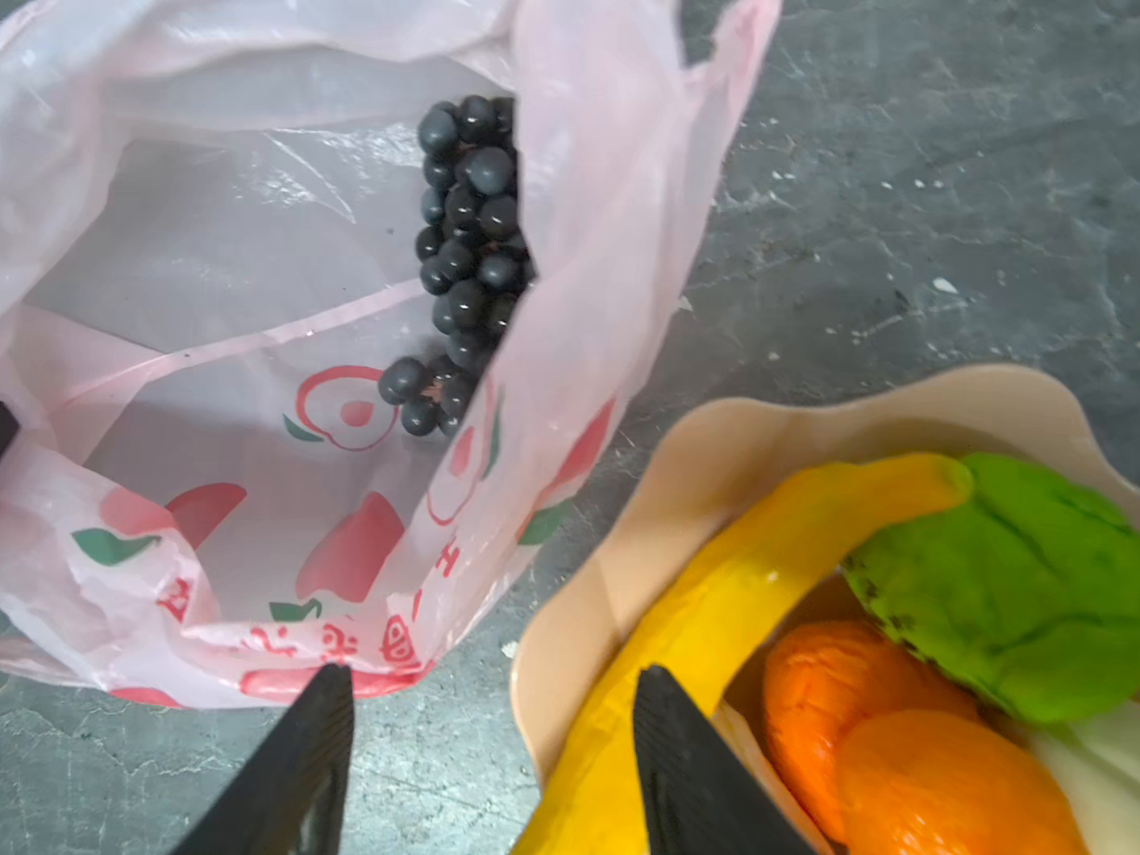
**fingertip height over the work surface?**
16.0 cm.

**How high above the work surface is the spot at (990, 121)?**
0.0 cm.

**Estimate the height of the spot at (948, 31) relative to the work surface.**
0.0 cm.

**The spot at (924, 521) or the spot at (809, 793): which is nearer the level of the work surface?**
The spot at (809, 793).

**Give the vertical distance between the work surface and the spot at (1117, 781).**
7.4 cm.

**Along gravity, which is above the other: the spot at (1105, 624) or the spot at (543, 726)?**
The spot at (1105, 624).

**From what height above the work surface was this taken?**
26.0 cm.

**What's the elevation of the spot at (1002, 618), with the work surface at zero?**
8.4 cm.

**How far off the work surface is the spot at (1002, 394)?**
6.6 cm.

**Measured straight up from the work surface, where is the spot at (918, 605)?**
7.6 cm.

